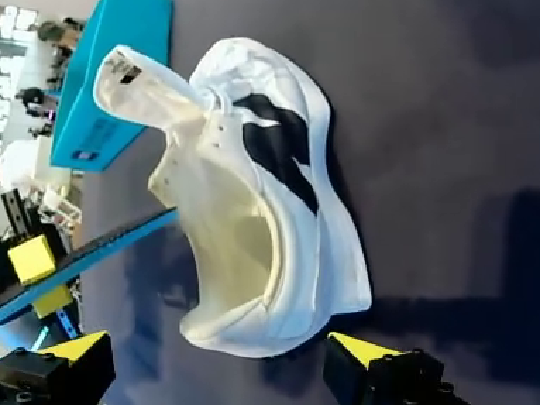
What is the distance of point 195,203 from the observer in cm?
19.8

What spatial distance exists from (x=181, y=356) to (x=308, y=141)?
322 millimetres

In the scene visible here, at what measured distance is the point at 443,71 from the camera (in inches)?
6.88

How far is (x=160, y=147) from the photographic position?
1.457 feet

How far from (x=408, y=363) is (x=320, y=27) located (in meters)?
0.281

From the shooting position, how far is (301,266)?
0.159 m

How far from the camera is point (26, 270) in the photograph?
0.122 metres

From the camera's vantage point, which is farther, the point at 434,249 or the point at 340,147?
the point at 340,147

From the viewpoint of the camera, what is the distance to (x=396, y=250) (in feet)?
0.631

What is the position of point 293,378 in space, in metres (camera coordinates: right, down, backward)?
(0.027, 0.155, -0.231)

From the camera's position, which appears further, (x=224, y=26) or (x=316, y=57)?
(x=224, y=26)

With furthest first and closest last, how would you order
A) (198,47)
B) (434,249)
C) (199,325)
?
1. (198,47)
2. (434,249)
3. (199,325)

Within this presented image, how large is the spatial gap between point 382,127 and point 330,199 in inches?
2.69

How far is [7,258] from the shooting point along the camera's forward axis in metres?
0.170

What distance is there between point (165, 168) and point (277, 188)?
0.263 ft

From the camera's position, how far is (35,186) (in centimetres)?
188.6

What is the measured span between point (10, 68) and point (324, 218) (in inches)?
309.23

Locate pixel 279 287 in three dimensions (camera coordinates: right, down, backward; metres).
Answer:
(0.006, 0.044, -0.150)

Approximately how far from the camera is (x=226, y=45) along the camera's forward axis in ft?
0.842

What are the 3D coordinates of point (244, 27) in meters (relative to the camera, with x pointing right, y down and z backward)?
(-0.023, -0.222, -0.329)

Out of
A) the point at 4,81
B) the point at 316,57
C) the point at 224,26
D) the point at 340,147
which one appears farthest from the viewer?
the point at 4,81

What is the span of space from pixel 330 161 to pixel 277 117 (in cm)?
6.1
